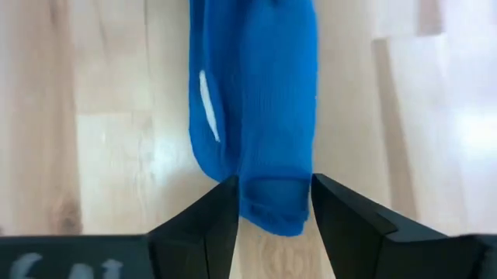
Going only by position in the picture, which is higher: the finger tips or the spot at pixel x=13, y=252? the finger tips
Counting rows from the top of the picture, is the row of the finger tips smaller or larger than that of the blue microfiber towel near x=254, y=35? larger
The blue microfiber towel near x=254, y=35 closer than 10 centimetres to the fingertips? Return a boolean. true
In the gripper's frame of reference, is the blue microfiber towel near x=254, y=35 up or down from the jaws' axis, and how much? up 6.3 centimetres
